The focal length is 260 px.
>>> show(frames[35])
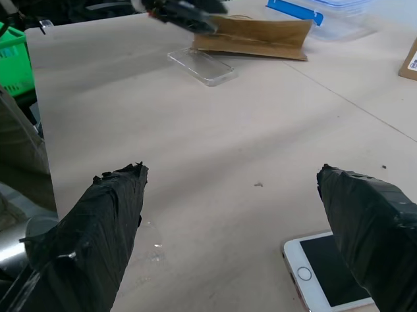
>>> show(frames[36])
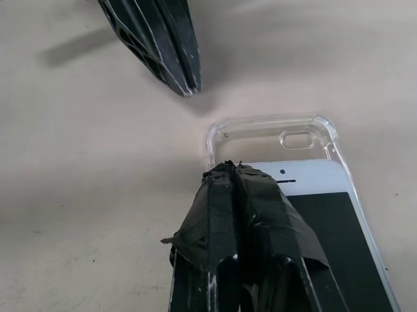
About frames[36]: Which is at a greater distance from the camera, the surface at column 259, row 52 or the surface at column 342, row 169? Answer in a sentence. My answer is the surface at column 259, row 52.
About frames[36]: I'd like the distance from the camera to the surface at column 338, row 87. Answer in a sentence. The depth is 0.126m.
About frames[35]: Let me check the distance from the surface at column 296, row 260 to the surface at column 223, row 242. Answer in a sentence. I get 0.057m.
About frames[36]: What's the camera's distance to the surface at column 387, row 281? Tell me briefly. Looks like 0.092m.
